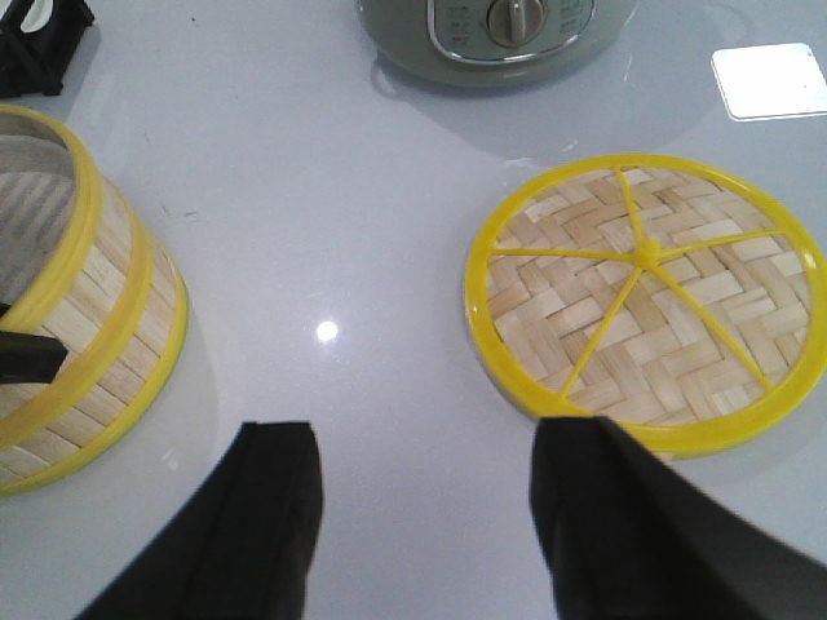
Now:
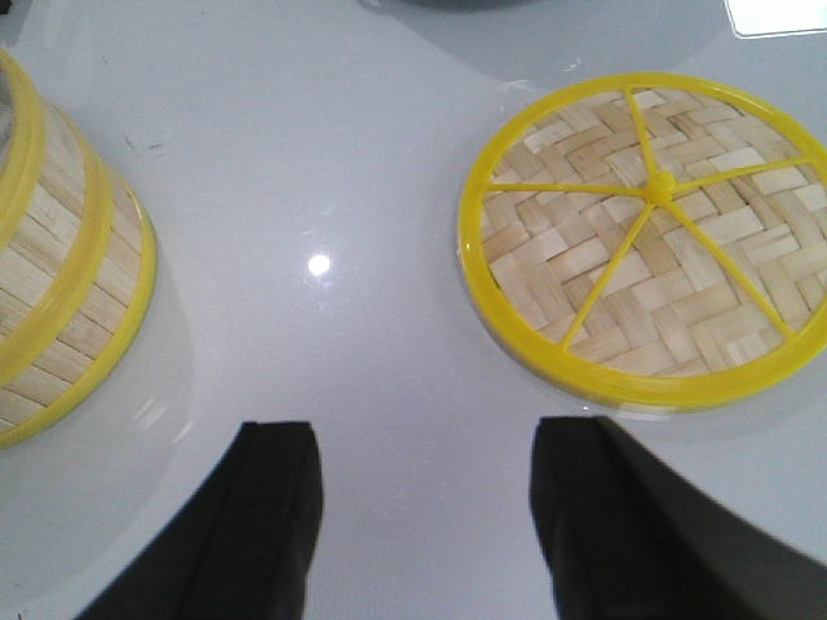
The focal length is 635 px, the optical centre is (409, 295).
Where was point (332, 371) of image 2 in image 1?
[347, 418]
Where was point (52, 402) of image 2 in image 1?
[87, 443]
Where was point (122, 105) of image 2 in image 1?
[160, 177]
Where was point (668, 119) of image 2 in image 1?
[654, 194]
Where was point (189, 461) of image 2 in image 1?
hidden
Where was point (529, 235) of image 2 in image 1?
[529, 295]
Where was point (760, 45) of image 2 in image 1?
[738, 130]
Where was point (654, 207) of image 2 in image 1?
[642, 270]
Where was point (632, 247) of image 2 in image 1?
[623, 306]
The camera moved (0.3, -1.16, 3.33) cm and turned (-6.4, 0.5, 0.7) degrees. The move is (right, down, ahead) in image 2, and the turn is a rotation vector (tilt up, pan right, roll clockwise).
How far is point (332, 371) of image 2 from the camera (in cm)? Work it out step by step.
Match in image 1: (347, 418)
Lens distortion: small
Without the rotation = (347, 418) rotated by (6.4, -0.5, -0.7) degrees = (343, 347)
Parallax in y = 347 − 371 = -24 px
Pixels from centre = 347 − 295 = 52 px
Depth = (focal length × move down − pixels from centre × move ahead) / parallax = (635 × (-1.16) − 52 × 3.33) / (-24) = (-736.6 − 173.16) / (-24) = -909.76 / (-24) = 37.9 cm
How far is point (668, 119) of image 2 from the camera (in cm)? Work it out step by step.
Match in image 1: (654, 194)
Lens distortion: small
Without the rotation = (654, 194) rotated by (6.4, -0.5, -0.7) degrees = (652, 117)
Parallax in x = 652 − 668 = -16 px
Pixels from centre = 652 − 409 = 243 px
Depth = (focal length × move right − pixels from centre × move ahead) / parallax = (635 × 0.3 − 243 × 3.33) / (-16) = (190.5 − 809.19) / (-16) = -618.69 / (-16) = 38.7 cm
